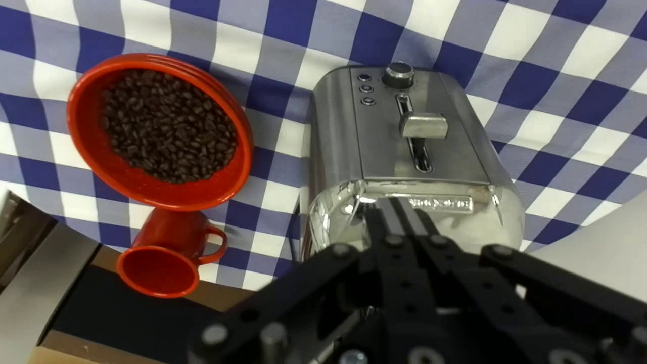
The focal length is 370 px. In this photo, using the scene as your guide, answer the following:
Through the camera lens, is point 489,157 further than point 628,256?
No

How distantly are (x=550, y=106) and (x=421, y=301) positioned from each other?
38.4cm

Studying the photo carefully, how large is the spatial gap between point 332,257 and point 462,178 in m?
0.14

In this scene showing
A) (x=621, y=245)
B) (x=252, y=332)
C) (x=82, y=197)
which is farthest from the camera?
(x=621, y=245)

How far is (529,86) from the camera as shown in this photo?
377 millimetres

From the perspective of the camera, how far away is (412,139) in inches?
10.23

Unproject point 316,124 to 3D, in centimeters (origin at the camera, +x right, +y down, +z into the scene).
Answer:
(-0.7, -5.0, 31.2)

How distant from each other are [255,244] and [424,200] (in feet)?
1.09

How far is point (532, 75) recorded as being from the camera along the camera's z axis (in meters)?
0.37

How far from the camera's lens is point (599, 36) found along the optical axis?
1.139 ft

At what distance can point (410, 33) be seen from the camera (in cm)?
34.4

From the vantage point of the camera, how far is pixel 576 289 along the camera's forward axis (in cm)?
10.4

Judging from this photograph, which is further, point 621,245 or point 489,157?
point 621,245

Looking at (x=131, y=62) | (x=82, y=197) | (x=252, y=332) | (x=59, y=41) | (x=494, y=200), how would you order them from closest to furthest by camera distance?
(x=252, y=332) → (x=494, y=200) → (x=131, y=62) → (x=59, y=41) → (x=82, y=197)

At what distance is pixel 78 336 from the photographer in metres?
0.82

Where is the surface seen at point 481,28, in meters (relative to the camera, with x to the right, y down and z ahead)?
(0.145, -0.143, 0.342)

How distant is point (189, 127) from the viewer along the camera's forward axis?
0.36 m

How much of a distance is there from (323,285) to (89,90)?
314mm

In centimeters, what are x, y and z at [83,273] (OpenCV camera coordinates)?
(-59.9, 22.4, 92.3)

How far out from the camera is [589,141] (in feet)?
1.37

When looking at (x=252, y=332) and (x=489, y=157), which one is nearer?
(x=252, y=332)

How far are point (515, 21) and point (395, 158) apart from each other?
203 millimetres

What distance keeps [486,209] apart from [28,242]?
92.9 cm
